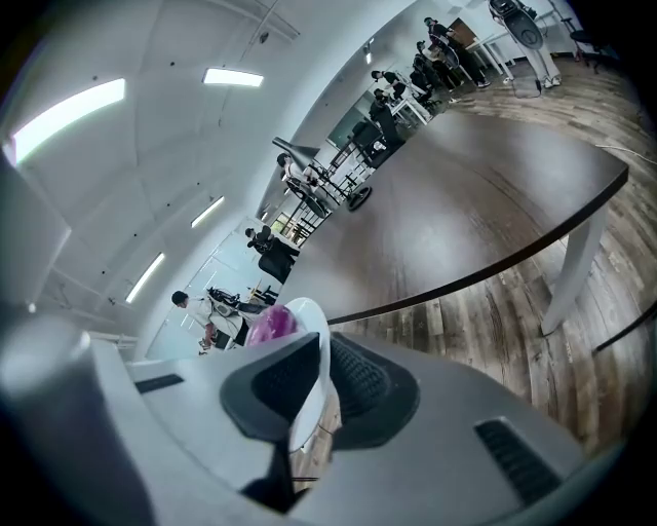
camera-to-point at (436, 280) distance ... 0.19m.
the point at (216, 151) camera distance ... 2.94m.
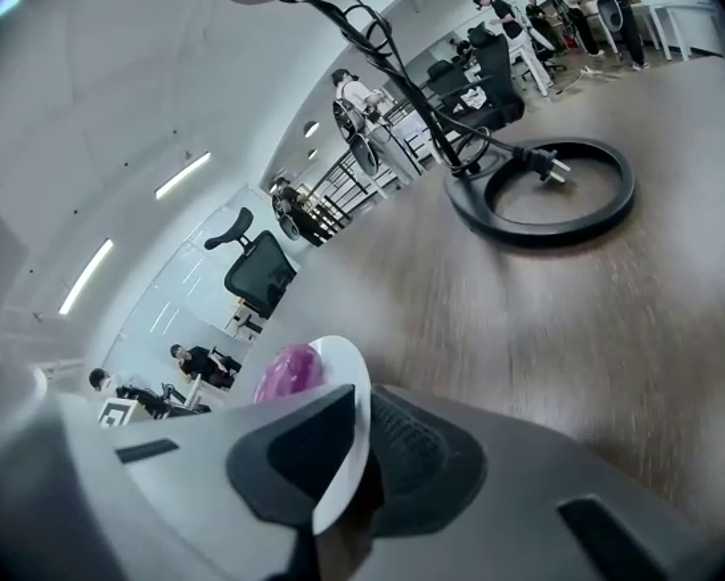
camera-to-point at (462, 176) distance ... 0.21m.
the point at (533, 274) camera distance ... 0.10m.
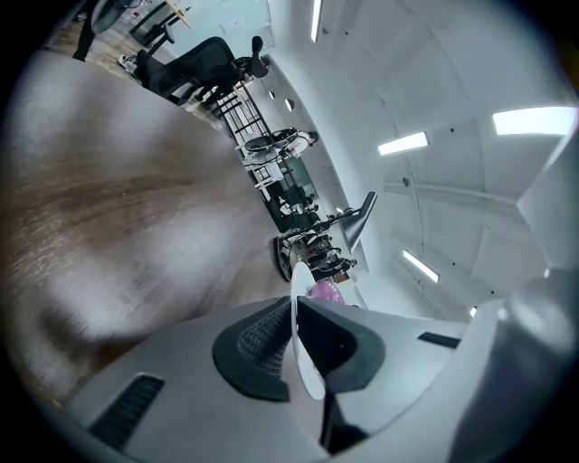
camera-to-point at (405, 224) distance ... 3.18m.
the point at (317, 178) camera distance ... 4.65m.
